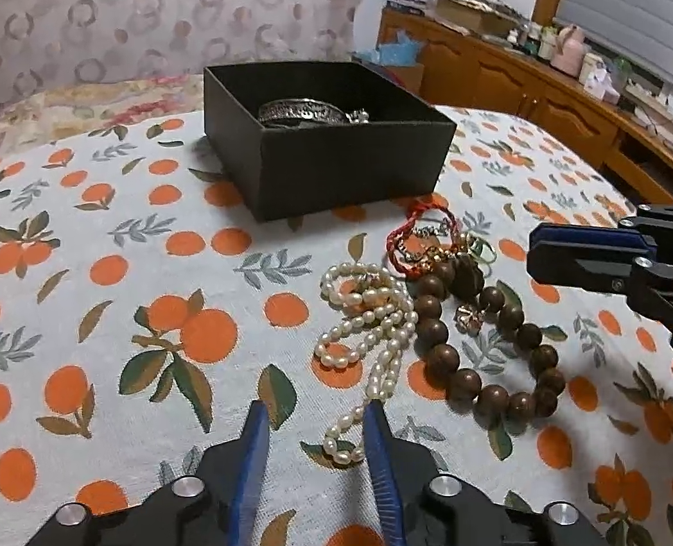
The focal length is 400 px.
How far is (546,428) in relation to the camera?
150 millimetres

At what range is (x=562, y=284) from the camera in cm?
14.2

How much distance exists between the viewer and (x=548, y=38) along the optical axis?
142.5cm

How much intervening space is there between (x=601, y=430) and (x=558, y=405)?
3.0cm

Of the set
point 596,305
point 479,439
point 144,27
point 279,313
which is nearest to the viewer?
point 479,439

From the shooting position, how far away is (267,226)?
0.697ft

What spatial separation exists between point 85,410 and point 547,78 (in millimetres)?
1652

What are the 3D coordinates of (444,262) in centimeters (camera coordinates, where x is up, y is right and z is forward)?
(0.6, 5.6, 20.1)

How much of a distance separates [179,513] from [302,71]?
30.0cm

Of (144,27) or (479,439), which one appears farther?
(144,27)

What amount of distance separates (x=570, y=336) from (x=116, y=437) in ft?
0.75

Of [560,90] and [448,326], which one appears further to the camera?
[560,90]

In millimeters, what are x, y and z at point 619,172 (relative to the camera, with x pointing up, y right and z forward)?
(374, 974, 1078)

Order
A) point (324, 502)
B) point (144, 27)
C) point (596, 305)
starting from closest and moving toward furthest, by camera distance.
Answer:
point (324, 502), point (596, 305), point (144, 27)

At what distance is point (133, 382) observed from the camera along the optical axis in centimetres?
13.5

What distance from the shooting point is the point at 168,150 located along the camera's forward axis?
0.26 metres

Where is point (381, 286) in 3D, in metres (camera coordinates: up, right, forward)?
(-0.006, 0.022, 0.192)

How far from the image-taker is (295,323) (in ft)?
0.56

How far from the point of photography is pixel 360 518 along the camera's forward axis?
0.11 m

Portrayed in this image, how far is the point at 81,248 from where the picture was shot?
0.18 meters

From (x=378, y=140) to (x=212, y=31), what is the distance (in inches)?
77.35

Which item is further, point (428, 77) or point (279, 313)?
point (428, 77)

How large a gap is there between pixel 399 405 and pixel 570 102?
1.51 m
